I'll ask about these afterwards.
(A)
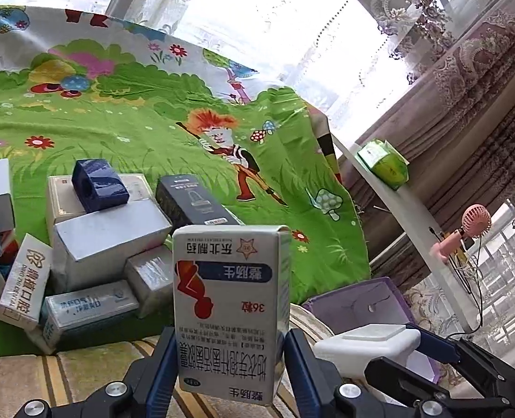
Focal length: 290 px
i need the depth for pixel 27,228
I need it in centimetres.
The depth of pixel 27,228 is 20.3 centimeters.
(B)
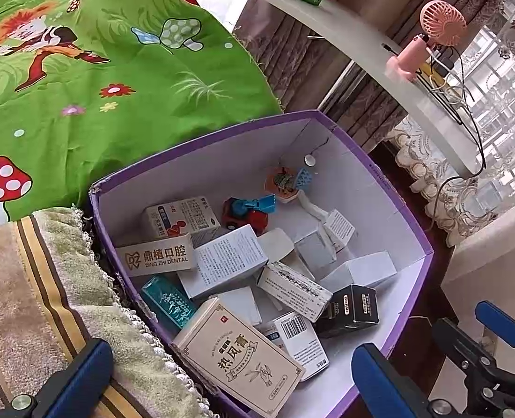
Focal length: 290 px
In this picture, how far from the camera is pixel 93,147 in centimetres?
As far as I can tell, pixel 93,147 is 20.2 centimeters from the camera.
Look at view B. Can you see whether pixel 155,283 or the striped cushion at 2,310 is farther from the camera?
As for pixel 155,283 and the striped cushion at 2,310, the farther away is pixel 155,283.
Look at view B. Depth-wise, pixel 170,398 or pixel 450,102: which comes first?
Between pixel 450,102 and pixel 170,398, the nearer to the camera turns out to be pixel 170,398.
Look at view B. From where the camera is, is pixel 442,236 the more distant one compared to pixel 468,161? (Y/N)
Y
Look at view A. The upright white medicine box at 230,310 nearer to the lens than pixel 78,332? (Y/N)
Y
